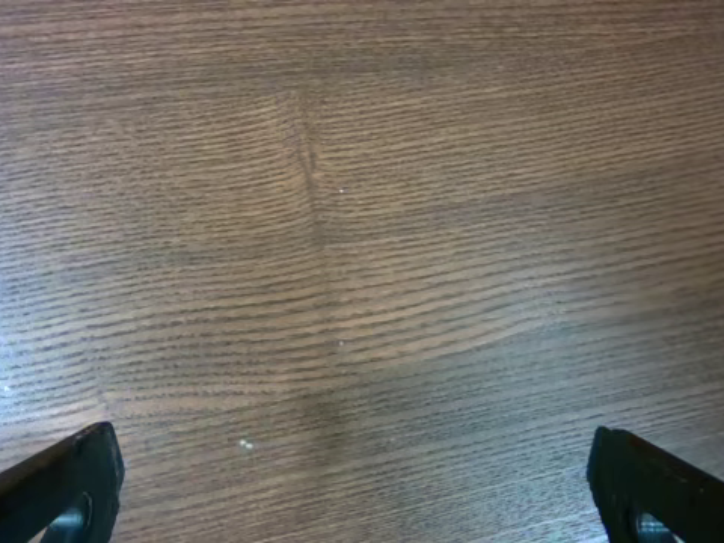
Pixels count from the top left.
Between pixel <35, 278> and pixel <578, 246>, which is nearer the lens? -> Pixel <35, 278>
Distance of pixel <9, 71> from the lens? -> Approximately 6.3 inches
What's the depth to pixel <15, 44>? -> Approximately 6.4 inches
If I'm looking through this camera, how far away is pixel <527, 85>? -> Approximately 7.4 inches
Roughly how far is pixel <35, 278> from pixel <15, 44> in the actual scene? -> Approximately 3.1 inches
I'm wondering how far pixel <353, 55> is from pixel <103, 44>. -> Approximately 3.4 inches
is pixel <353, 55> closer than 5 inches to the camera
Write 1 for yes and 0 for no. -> 0
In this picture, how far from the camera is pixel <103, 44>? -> Approximately 6.5 inches
